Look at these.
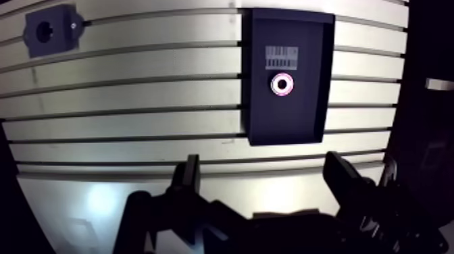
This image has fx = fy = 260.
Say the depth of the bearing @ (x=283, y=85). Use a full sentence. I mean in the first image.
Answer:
In camera coordinates, the bearing @ (x=283, y=85) has a depth of 38.7 centimetres.
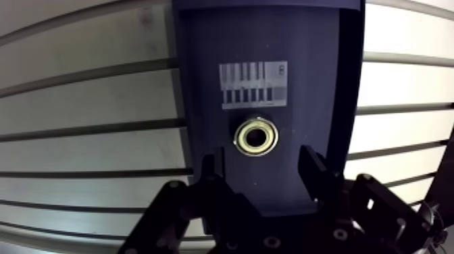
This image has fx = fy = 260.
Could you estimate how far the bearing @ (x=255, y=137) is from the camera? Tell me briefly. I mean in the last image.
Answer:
From the lens, the bearing @ (x=255, y=137) is about 20.3 centimetres away.
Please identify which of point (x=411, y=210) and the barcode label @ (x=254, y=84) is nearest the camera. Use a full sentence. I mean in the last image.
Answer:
Point (x=411, y=210) and the barcode label @ (x=254, y=84) differ in depth, and the closer of them is point (x=411, y=210).
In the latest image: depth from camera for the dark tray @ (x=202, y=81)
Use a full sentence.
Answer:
Measured from the camera, the dark tray @ (x=202, y=81) is 18.7 centimetres away.
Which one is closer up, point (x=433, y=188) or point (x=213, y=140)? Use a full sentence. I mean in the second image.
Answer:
Between point (x=433, y=188) and point (x=213, y=140), the one closer to the camera is point (x=213, y=140).
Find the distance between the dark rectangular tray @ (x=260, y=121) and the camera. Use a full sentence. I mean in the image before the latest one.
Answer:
From the lens, the dark rectangular tray @ (x=260, y=121) is about 41.4 centimetres away.
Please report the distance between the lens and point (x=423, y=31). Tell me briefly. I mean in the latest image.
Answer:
The distance between the lens and point (x=423, y=31) is 16.9 centimetres.
